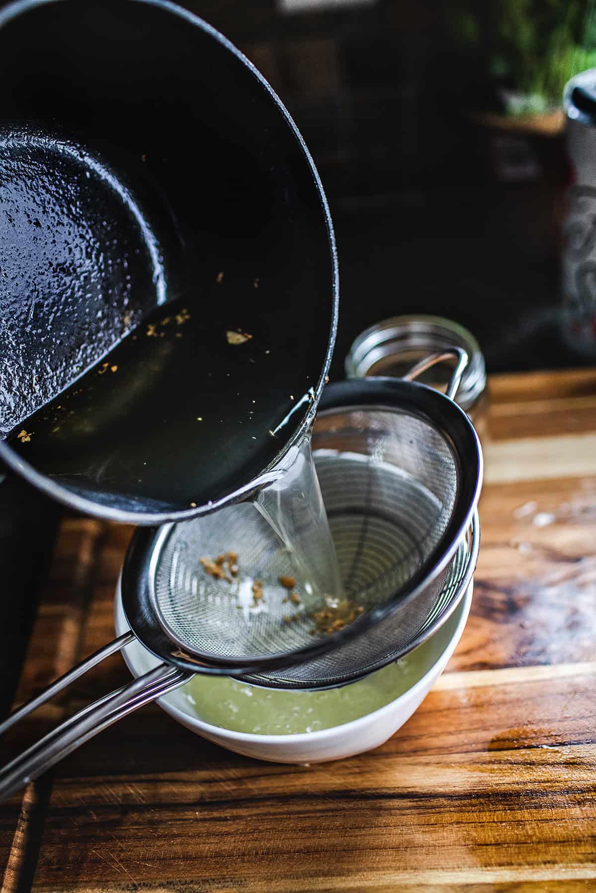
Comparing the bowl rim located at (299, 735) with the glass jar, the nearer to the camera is the bowl rim.
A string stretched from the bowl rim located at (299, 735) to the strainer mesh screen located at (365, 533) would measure 5.9 inches.
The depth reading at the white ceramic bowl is 19.0 inches.
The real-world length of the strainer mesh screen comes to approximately 6.5 inches.
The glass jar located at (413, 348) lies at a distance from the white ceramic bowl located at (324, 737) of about 10.9 inches.
